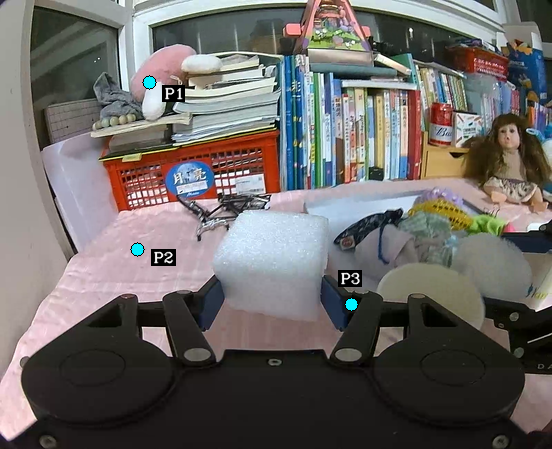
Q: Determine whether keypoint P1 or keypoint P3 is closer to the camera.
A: Keypoint P3.
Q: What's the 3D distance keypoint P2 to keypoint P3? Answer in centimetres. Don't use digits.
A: Thirty-eight centimetres.
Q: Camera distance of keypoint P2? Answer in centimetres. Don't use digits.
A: Thirty-eight centimetres.
